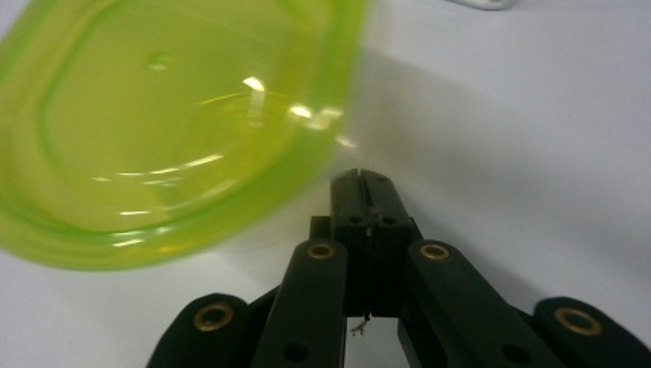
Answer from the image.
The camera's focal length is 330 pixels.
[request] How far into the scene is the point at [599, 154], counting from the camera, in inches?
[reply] about 4.5 inches
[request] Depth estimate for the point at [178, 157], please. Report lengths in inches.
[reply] about 4.9 inches
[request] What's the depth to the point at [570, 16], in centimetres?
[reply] about 13.7 centimetres
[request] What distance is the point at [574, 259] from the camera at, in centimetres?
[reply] about 10.3 centimetres
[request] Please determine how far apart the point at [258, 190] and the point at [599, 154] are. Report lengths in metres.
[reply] about 0.117 metres
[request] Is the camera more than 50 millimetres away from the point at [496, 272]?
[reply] yep
